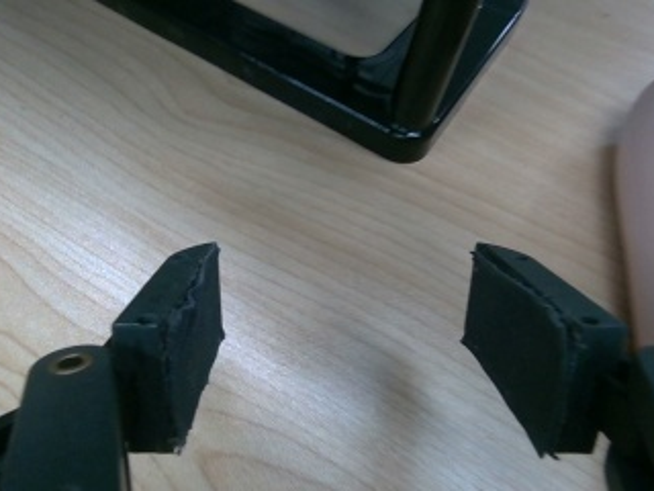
How far apart are the point at (86, 199) and the point at (238, 377) in real space, point to point?
a) 0.08 metres
b) 0.14 metres
a) 0.08 metres
what depth is the point at (563, 56) at
a) 0.22 metres
b) 0.11 metres
c) 0.15 metres
a) 0.22 metres
Could you work out the distance between the point at (39, 328) and the rack @ (413, 121)?
a) 0.14 metres
b) 0.07 metres
c) 0.10 metres
d) 0.05 metres
a) 0.14 metres
From the camera's point of view, is the point at (238, 377) or the rack @ (413, 121) farther away?
a) the rack @ (413, 121)
b) the point at (238, 377)
a) the rack @ (413, 121)
Which one is farther, camera-wise: the point at (86, 199) or the point at (39, 328)?
a) the point at (86, 199)
b) the point at (39, 328)
a) the point at (86, 199)
